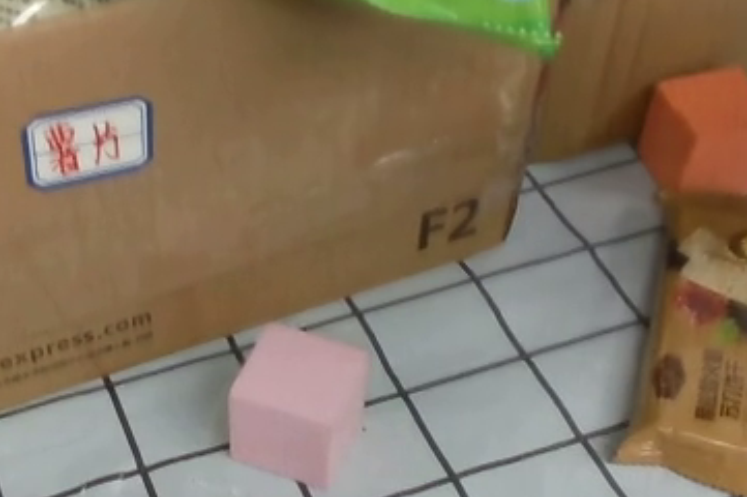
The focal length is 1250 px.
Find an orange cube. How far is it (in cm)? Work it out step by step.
Position in the image: (706, 129)
Endpoints: (707, 191), (711, 70)
Apparent size = sqrt((711 - 707)**2 + (191 - 70)**2) = 121 px
Actual size ~ 4.8 cm
Distance = focal length * actual size / apparent size = 1250 * 4.8 / 121 = 49.6 cm
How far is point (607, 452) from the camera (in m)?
0.430
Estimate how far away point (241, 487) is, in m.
0.424
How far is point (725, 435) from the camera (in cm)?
41.4
